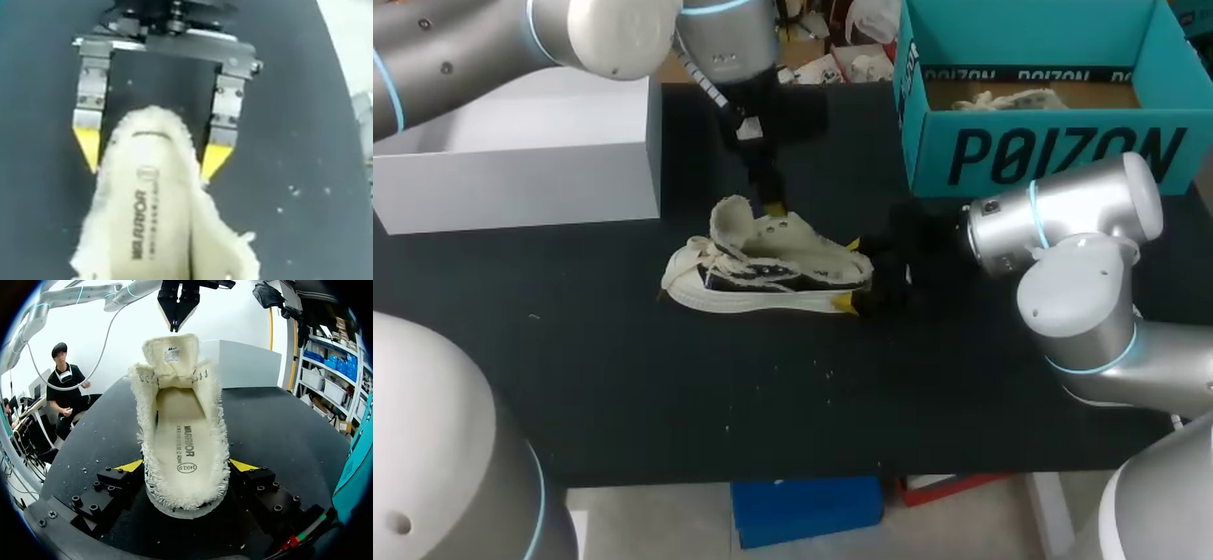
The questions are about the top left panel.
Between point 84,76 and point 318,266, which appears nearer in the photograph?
point 84,76

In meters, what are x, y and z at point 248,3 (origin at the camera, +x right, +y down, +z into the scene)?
(0.078, -0.171, 0.352)

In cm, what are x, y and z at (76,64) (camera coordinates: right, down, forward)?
(-10.4, -7.4, 27.5)

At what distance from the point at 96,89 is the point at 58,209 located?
0.104 meters

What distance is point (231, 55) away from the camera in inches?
8.28

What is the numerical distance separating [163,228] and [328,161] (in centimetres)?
19.4

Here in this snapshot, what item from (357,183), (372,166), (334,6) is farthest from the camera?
(334,6)

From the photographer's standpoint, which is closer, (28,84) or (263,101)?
(28,84)

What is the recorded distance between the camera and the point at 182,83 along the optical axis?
29.1 centimetres

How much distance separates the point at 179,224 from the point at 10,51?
0.235 meters

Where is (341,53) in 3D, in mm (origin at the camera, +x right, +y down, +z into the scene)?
(808, -474, 1420)

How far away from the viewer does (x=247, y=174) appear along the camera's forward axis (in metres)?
0.276

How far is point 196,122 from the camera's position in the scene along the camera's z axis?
0.281 metres

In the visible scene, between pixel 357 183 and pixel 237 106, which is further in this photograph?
pixel 357 183

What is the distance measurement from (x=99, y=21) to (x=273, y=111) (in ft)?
0.662

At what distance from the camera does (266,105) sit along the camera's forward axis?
12.01 inches

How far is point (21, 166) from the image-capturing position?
0.235 m

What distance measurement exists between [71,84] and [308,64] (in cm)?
26.4

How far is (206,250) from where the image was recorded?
0.159 m

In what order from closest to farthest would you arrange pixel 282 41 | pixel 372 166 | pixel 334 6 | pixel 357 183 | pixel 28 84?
pixel 28 84
pixel 357 183
pixel 282 41
pixel 372 166
pixel 334 6

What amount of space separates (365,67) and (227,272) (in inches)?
66.08

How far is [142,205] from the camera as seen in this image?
0.726 feet

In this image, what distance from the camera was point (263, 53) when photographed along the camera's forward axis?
0.328 meters
